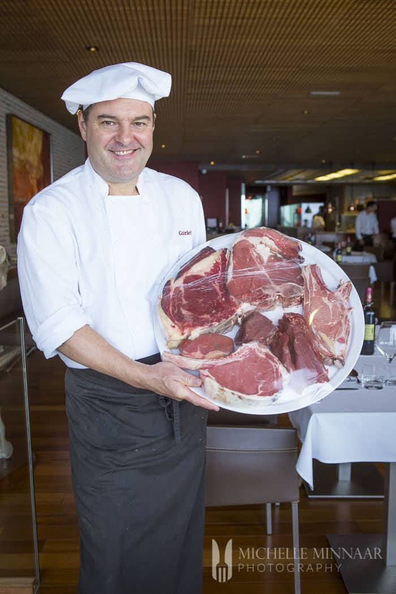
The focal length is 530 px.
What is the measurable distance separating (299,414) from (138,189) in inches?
42.2

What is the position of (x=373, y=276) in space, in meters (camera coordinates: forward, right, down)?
(7.23, 2.38, -0.27)

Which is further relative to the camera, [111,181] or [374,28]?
[374,28]

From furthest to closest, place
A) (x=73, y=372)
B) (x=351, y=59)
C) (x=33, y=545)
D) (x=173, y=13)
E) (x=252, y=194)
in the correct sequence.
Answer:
1. (x=252, y=194)
2. (x=351, y=59)
3. (x=173, y=13)
4. (x=33, y=545)
5. (x=73, y=372)

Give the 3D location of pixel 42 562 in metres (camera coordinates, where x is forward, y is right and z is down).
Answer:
(2.27, -0.66, 1.13)

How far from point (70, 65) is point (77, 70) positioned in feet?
0.75

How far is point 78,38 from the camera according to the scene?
16.0 feet

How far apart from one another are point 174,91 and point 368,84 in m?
2.44

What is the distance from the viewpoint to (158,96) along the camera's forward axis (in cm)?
132

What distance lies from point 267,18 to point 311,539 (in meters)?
3.92

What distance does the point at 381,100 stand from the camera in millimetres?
7613

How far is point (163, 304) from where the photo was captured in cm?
126

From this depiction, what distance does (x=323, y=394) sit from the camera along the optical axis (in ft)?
3.85

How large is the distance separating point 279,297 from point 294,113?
309 inches

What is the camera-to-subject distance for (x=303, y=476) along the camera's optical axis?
1844mm

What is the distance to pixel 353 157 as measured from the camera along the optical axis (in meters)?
14.6

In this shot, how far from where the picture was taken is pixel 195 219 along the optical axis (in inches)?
58.4

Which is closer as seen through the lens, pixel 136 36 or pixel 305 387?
pixel 305 387

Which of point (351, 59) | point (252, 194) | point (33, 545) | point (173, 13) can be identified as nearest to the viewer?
point (33, 545)

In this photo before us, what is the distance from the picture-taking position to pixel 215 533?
248 centimetres

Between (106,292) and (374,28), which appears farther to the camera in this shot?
(374,28)

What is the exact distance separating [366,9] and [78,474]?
4.31 meters

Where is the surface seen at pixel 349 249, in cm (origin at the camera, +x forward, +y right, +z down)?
(851, 241, -76)
